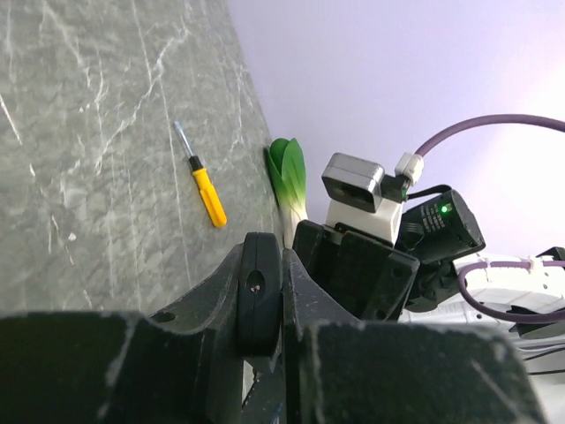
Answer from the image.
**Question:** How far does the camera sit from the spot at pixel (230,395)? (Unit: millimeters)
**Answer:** Somewhere near 86 mm.

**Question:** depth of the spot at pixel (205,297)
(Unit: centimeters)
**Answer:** Maybe 9.0 cm.

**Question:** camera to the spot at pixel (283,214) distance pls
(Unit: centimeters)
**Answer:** Maybe 70.0 cm.

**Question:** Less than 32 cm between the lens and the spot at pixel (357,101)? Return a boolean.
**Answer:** false

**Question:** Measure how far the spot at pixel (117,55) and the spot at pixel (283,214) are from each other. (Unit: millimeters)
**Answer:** ~411 mm

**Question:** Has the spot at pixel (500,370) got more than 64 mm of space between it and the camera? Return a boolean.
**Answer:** false

